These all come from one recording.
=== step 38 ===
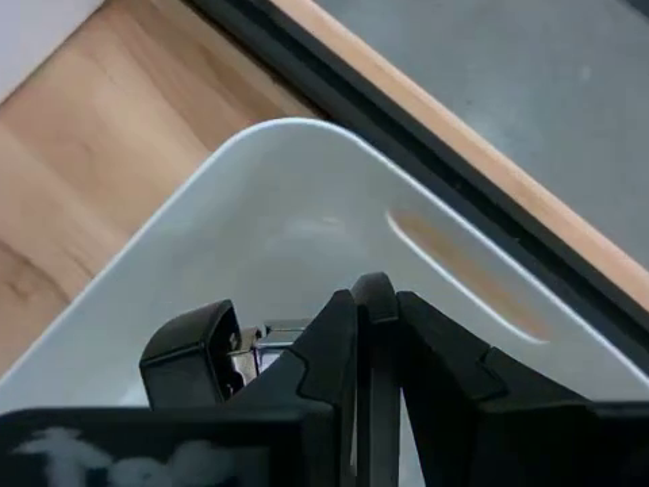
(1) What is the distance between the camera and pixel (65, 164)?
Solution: 19.5 centimetres
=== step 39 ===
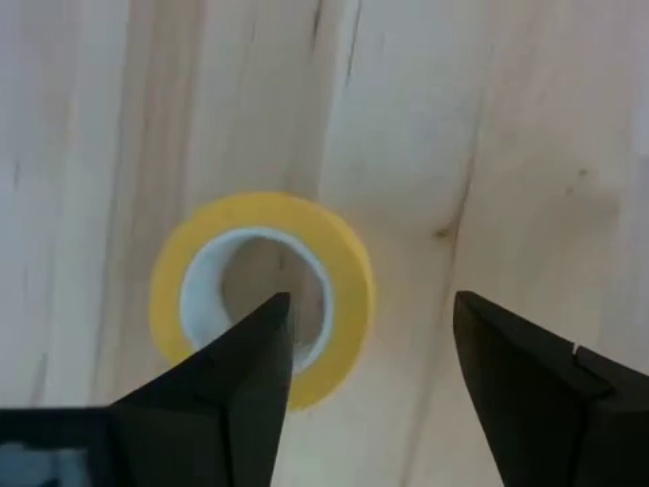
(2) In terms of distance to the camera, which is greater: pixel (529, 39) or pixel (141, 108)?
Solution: pixel (141, 108)
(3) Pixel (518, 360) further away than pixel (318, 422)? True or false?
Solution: false
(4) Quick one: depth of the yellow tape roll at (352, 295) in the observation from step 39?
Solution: 11.7 centimetres
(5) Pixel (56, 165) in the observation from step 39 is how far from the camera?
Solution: 15.6 centimetres
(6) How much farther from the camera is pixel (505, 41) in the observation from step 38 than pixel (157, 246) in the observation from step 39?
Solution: 81.5 centimetres
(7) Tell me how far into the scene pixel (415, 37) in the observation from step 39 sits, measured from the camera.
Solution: 13.1 centimetres
